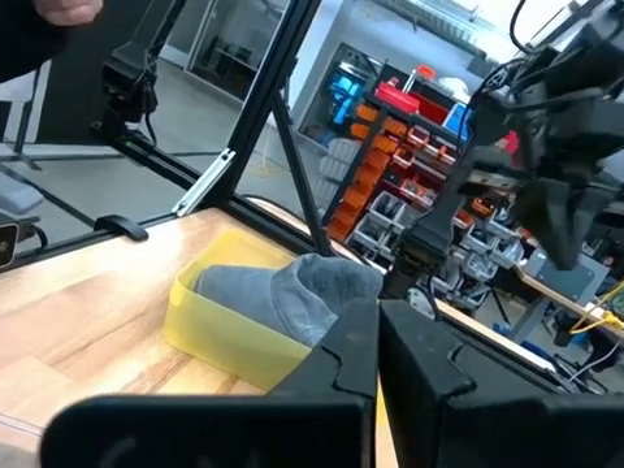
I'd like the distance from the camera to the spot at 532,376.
26.2 in.

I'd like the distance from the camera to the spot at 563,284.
72.9 in.

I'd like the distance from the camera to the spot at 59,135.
92.8 in.

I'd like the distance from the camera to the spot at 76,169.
91.6 in.

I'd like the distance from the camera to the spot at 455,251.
78.9 in.

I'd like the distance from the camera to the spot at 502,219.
74.8 in.

